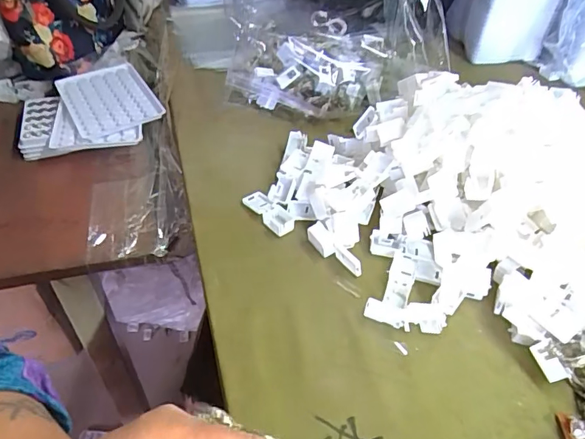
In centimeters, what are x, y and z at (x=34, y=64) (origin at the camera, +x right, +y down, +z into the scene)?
(-31.2, -18.7, 56.6)

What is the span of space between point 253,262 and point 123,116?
26.6 cm

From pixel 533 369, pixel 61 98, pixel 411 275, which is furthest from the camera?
pixel 61 98

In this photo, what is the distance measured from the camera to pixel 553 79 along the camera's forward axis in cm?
60.6

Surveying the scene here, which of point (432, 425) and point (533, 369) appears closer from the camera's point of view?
point (432, 425)

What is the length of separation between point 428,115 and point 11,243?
39.5 centimetres

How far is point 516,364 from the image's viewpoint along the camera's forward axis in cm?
32.3

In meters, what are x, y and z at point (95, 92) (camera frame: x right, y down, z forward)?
(-0.236, -0.153, 0.563)

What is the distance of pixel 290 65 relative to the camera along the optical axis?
1.643 feet

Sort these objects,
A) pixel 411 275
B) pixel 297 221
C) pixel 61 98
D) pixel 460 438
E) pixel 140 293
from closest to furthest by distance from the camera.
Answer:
pixel 460 438, pixel 411 275, pixel 297 221, pixel 61 98, pixel 140 293

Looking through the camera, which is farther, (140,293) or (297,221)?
(140,293)

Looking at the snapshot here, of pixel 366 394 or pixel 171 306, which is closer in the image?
pixel 366 394

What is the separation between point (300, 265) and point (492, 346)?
152mm

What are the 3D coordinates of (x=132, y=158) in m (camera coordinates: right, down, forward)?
(-0.177, -0.068, 0.518)

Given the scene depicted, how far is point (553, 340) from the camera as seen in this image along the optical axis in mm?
317

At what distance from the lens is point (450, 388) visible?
0.993ft

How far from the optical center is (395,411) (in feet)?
0.959

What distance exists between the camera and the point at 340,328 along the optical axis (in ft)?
1.093

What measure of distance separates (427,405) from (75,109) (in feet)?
1.567

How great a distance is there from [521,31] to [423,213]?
0.373 meters

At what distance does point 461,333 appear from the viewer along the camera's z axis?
0.337 m

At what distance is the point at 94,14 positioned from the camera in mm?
607

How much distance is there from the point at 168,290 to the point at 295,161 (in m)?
0.740
